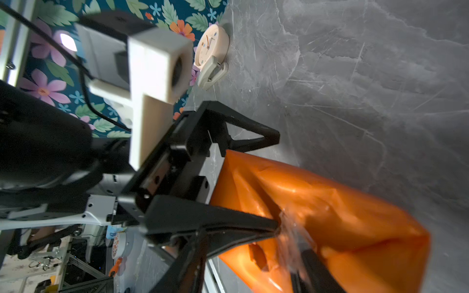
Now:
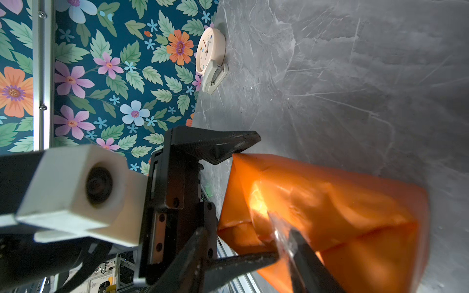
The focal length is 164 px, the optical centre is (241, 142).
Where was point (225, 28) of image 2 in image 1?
[230, 29]
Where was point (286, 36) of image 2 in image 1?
[292, 47]
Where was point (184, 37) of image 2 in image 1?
[186, 29]
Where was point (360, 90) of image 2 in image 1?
[358, 109]
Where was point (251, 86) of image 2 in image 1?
[250, 88]
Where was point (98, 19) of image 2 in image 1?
out of view
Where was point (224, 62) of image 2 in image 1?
[225, 61]
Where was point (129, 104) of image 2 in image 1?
hidden
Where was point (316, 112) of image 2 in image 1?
[313, 123]
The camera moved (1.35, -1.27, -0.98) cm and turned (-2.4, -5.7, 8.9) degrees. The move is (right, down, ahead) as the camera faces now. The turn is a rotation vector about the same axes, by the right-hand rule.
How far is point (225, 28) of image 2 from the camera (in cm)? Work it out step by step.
In image 1: (230, 29)
Lens distortion: small, but non-square pixels can throw off triangulation
Estimated depth ~ 49.7 cm
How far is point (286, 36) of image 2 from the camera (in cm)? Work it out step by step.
In image 1: (292, 47)
Lens distortion: small, but non-square pixels can throw off triangulation
Estimated depth ~ 30.1 cm
